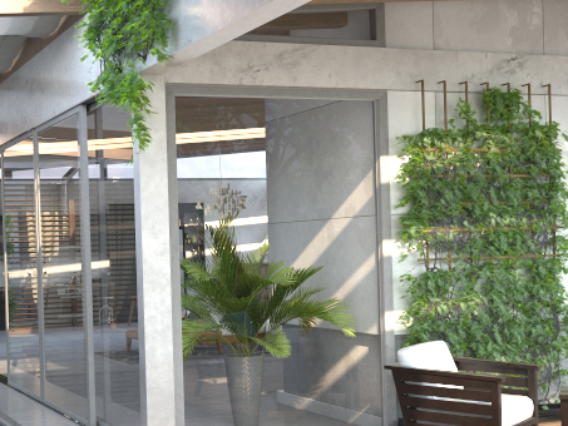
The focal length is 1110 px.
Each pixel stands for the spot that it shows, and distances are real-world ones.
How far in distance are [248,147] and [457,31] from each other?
206 centimetres

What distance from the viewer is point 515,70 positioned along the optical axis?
362 inches

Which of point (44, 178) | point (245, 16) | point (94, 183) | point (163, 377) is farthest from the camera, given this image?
point (44, 178)

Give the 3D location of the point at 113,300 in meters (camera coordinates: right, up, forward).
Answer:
(-1.37, -0.70, 8.83)

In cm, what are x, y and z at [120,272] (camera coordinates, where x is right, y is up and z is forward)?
(-127, -47, 863)

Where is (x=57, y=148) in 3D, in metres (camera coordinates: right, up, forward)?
(-2.08, 0.59, 10.12)

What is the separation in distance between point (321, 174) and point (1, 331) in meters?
14.5

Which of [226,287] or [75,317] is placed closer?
[226,287]

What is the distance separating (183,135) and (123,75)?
2.02 feet

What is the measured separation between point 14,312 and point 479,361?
611cm

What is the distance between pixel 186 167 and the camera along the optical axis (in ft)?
26.4

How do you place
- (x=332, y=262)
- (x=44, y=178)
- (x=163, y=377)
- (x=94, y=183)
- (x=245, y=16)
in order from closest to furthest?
(x=245, y=16)
(x=163, y=377)
(x=332, y=262)
(x=94, y=183)
(x=44, y=178)

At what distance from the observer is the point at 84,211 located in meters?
9.26

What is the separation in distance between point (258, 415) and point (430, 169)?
2319 mm

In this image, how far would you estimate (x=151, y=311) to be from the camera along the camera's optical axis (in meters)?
7.81

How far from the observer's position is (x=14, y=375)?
40.0ft

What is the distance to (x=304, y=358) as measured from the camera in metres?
8.36

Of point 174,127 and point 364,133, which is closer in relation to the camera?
point 174,127

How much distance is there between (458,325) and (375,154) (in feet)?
4.84

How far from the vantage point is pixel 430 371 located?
23.7ft

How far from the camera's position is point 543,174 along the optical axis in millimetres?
9148

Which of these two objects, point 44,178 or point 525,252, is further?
point 44,178

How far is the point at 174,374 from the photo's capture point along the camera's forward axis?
789cm
